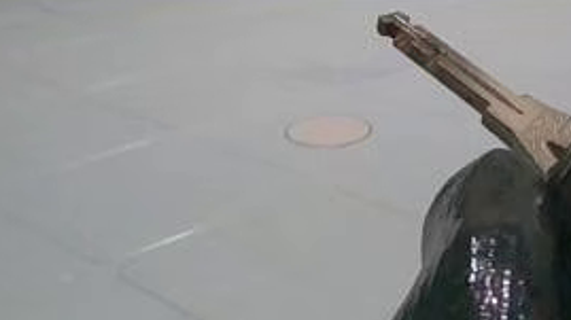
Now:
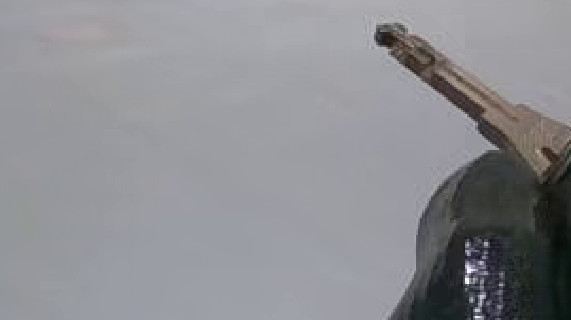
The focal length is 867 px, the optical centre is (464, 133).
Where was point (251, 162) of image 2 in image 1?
out of view
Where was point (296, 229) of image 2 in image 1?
out of view
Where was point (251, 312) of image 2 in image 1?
out of view
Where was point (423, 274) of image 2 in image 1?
on the gripper
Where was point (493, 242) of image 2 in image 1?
on the gripper
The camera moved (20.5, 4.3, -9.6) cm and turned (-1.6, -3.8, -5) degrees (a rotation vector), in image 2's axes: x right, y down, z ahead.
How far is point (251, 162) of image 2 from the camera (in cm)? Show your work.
In image 1: out of view, so can't triangulate
Depth ≈ 42.0 cm
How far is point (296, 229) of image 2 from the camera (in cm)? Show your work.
In image 1: out of view, so can't triangulate
Depth ≈ 36.2 cm
